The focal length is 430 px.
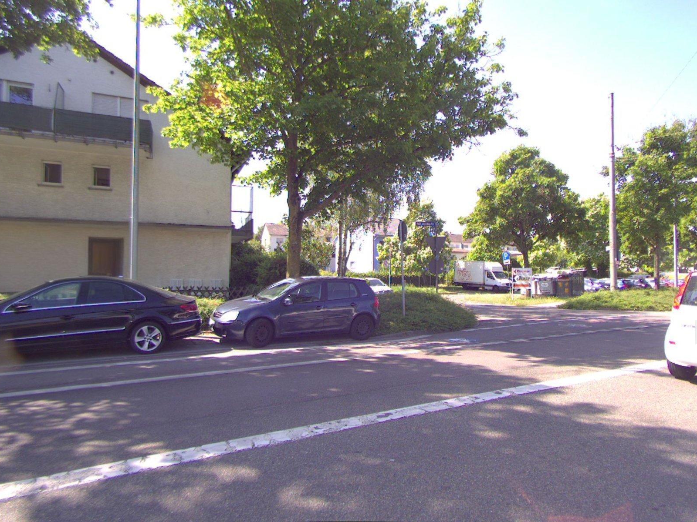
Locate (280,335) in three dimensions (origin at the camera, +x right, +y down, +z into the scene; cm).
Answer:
(-161, 170, 1025)

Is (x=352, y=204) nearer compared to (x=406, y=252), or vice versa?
(x=352, y=204)

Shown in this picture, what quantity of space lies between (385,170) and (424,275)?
37402 mm

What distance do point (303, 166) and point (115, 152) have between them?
27.2ft

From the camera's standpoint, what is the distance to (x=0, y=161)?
613 inches

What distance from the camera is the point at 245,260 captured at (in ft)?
61.6

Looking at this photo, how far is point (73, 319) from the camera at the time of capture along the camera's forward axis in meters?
7.83

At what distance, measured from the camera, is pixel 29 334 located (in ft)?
24.0

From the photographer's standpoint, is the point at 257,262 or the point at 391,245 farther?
the point at 391,245

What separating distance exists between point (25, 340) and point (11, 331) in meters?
0.25

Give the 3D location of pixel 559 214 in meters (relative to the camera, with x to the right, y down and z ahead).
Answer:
(14.35, -3.07, 29.08)

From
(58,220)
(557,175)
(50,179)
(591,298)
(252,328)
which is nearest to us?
(252,328)

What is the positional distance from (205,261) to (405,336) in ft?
35.7

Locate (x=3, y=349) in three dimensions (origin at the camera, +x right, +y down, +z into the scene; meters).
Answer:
(-5.73, 1.41, 7.18)

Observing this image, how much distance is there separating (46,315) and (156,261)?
401 inches

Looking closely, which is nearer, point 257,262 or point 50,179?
point 257,262

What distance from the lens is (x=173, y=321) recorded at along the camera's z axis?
28.3 feet

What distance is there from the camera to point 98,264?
1663cm

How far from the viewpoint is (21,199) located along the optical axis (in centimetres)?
1578

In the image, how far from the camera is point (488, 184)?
2794 cm

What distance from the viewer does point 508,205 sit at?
85.2 feet

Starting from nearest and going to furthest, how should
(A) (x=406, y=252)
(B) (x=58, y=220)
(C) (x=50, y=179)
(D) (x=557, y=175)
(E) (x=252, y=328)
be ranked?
(E) (x=252, y=328)
(B) (x=58, y=220)
(C) (x=50, y=179)
(D) (x=557, y=175)
(A) (x=406, y=252)

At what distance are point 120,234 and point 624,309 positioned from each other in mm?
20616
